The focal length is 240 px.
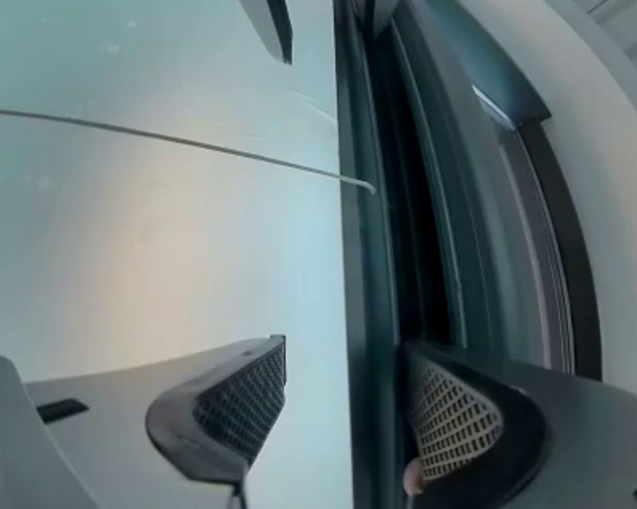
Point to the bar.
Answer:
(369,289)

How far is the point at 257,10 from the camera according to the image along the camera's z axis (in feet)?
0.37

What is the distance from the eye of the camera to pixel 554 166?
489 mm

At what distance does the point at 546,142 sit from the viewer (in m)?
0.50

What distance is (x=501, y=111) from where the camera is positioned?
512 mm

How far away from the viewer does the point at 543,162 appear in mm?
514

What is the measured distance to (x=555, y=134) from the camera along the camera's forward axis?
0.48m

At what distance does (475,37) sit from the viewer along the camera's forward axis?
1.060ft

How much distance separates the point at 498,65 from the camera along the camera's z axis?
374 millimetres
